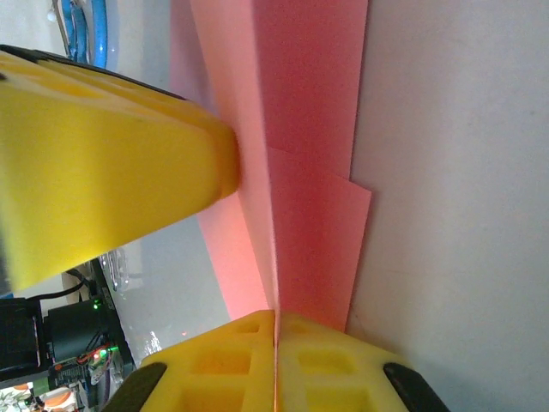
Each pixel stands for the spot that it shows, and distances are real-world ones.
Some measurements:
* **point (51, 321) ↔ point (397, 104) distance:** 449 millimetres
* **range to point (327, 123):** 74 millimetres
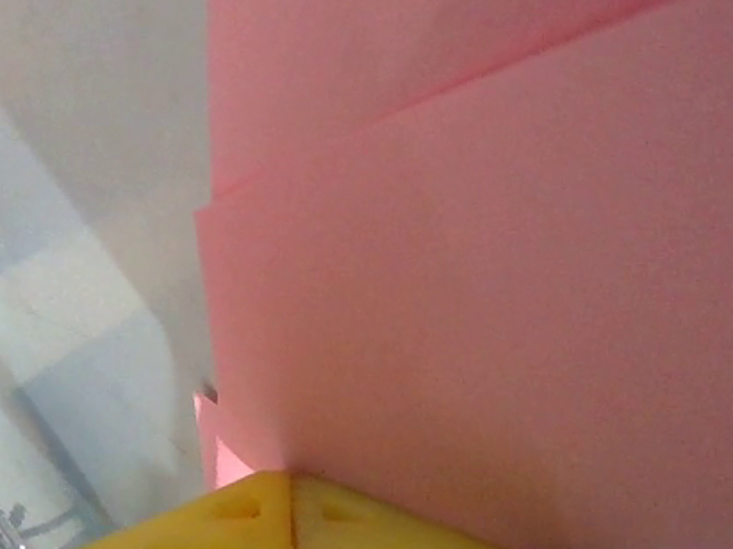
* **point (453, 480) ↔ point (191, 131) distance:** 43 millimetres
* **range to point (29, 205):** 108 millimetres
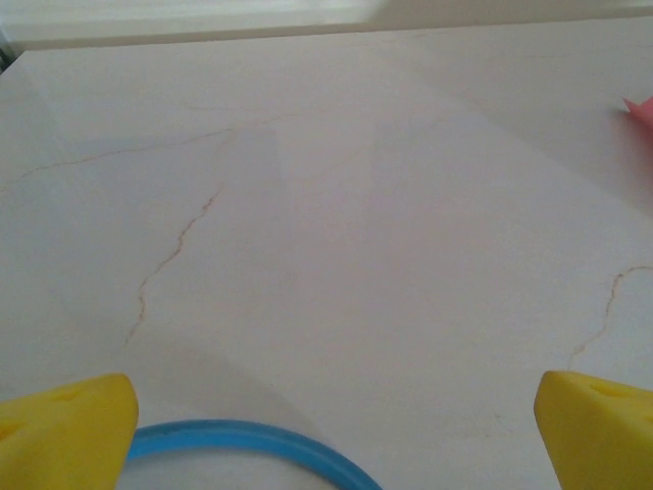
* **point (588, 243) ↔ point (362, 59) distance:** 235 millimetres
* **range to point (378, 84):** 313 millimetres
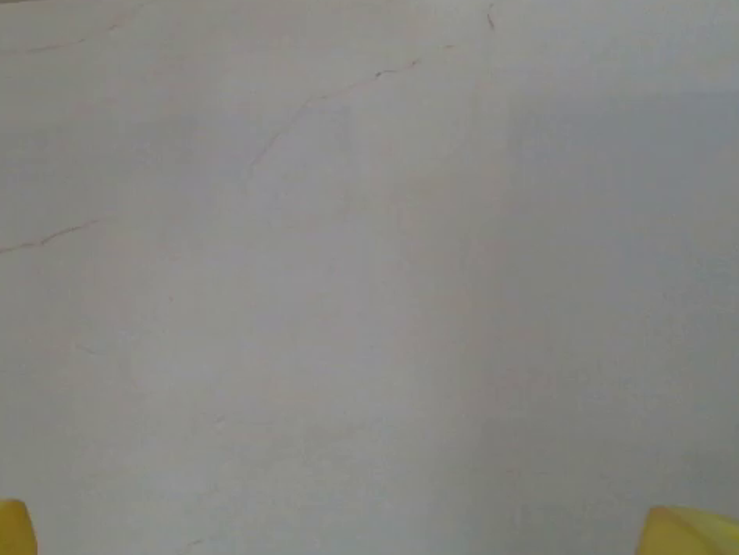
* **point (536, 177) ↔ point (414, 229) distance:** 51 millimetres
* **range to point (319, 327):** 200 millimetres
